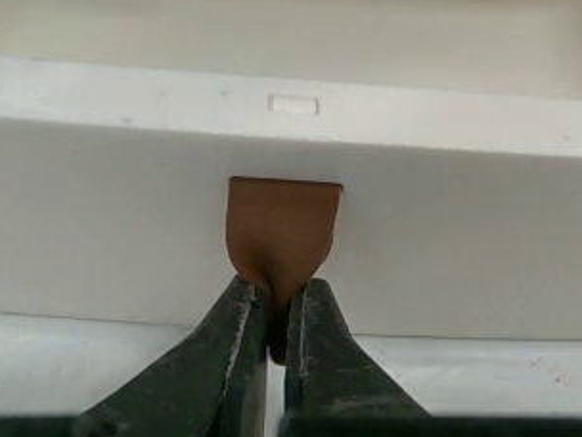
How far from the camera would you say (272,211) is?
0.446 feet

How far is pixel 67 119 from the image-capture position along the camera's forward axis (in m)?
0.123

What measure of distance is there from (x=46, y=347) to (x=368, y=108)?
101 mm

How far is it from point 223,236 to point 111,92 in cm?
3.9

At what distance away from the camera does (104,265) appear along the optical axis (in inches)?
6.45

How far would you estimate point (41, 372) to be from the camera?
0.178 meters

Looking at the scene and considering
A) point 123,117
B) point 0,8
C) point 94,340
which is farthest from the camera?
point 0,8

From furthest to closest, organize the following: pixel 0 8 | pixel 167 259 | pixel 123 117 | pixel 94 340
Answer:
1. pixel 0 8
2. pixel 94 340
3. pixel 167 259
4. pixel 123 117

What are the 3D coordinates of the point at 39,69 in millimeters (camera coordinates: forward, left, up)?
(128, 43, 25)

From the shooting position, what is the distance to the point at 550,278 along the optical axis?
0.539ft

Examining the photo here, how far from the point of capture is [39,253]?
0.161m

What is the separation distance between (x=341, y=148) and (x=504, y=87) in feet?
0.430

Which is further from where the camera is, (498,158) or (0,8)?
(0,8)

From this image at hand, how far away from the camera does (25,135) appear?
12.6 centimetres

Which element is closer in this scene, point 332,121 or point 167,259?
point 332,121

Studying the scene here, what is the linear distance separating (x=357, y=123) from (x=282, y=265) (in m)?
0.030

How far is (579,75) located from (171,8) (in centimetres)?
13.6

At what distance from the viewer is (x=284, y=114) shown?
127 mm

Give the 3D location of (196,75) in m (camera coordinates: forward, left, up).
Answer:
(0.130, 0.016, 0.025)

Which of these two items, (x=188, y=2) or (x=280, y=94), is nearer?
(x=280, y=94)

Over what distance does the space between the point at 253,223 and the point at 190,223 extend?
1.7cm

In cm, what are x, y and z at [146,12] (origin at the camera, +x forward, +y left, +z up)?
(24.5, 4.7, 6.7)

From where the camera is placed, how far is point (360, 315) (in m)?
0.180
